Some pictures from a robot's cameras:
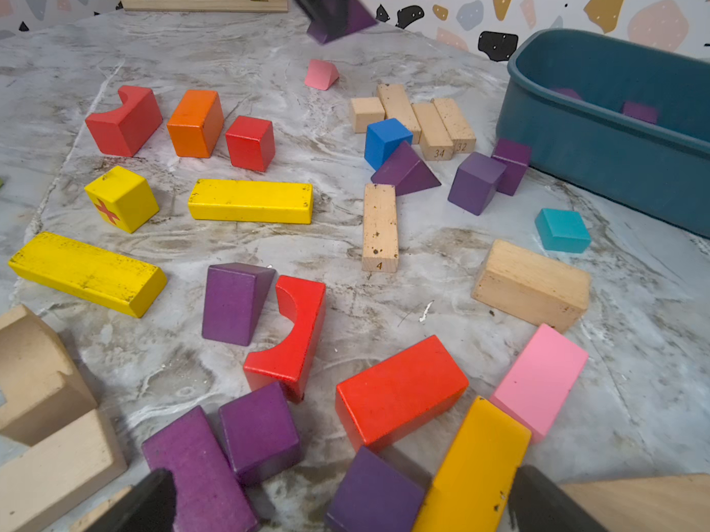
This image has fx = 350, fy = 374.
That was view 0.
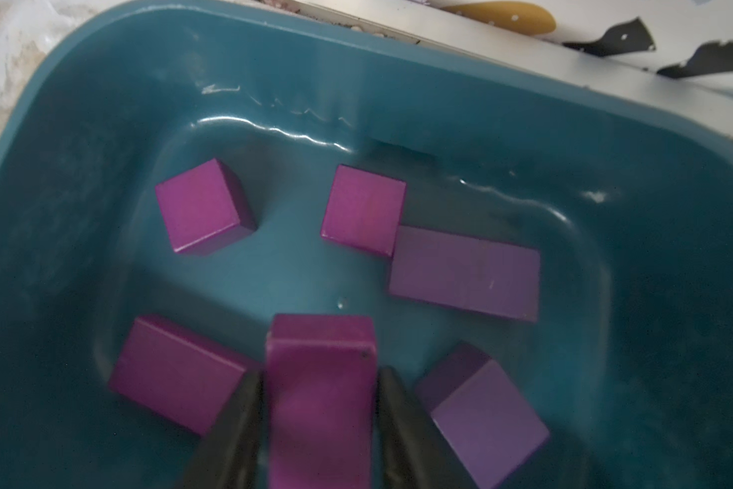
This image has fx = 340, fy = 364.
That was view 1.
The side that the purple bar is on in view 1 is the right.
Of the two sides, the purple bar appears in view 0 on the left.
